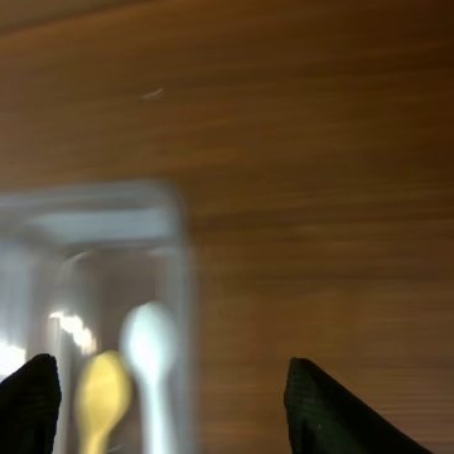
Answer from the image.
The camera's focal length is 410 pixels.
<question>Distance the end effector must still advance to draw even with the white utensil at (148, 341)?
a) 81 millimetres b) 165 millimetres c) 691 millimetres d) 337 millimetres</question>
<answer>b</answer>
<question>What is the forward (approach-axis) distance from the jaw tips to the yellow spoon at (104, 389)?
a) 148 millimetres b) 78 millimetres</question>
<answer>a</answer>
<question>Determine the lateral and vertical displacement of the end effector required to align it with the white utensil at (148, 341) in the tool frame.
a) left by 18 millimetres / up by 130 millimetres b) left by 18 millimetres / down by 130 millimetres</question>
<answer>b</answer>
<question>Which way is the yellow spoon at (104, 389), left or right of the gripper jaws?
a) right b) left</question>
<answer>b</answer>
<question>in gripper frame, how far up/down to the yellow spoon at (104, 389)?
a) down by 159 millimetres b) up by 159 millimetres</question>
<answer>a</answer>
